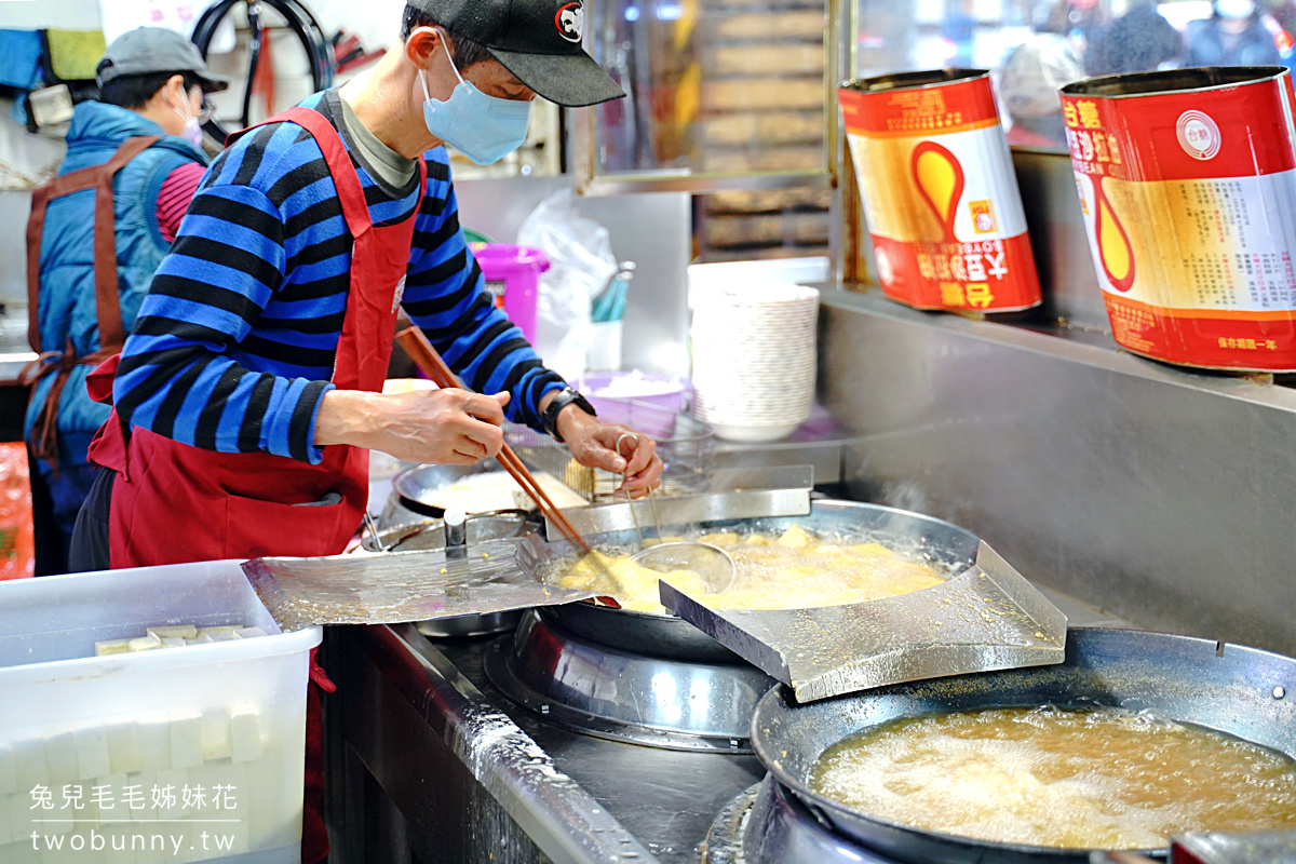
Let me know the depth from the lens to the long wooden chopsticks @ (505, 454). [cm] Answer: around 245.9 centimeters
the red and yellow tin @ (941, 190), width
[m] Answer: around 0.229 meters
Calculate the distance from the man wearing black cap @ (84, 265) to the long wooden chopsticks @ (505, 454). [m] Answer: around 1.307 meters
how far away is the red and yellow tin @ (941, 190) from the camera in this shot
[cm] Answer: around 275.2 centimeters
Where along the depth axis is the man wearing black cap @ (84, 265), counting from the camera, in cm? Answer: around 339.3 centimeters
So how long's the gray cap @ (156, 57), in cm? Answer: around 24.6 centimeters
